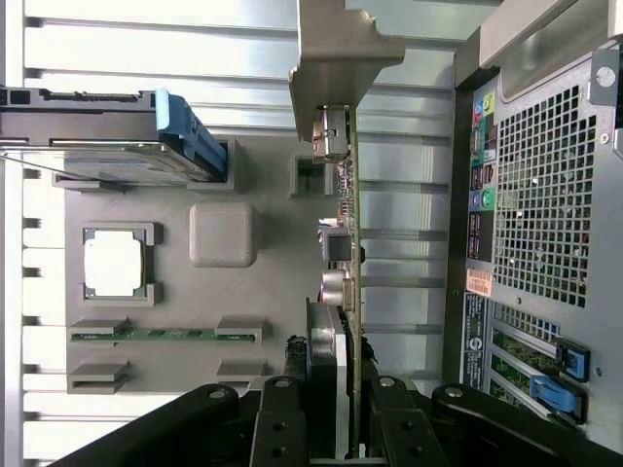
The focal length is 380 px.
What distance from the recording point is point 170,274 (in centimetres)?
30.6

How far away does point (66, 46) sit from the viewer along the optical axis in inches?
12.03

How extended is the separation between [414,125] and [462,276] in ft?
0.424

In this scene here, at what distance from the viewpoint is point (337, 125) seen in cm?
12.2

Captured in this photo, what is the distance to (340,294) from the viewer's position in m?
0.139

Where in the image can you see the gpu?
[346, 229]

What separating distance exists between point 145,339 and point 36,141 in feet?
0.559

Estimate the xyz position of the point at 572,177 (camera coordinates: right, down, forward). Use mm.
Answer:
(133, -31, 193)

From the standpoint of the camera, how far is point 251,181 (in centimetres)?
30.7

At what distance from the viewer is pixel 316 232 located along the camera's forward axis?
0.310 m

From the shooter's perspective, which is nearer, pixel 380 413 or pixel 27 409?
pixel 380 413

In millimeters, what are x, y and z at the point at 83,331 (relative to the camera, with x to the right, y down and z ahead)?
(-168, 69, 281)

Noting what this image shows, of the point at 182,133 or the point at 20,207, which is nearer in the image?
the point at 182,133

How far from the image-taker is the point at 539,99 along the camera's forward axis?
0.717ft

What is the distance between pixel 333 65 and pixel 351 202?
4.4 centimetres

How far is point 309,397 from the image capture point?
0.369ft

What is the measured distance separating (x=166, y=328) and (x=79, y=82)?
0.694ft

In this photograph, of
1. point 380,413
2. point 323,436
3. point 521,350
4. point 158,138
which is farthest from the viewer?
point 521,350
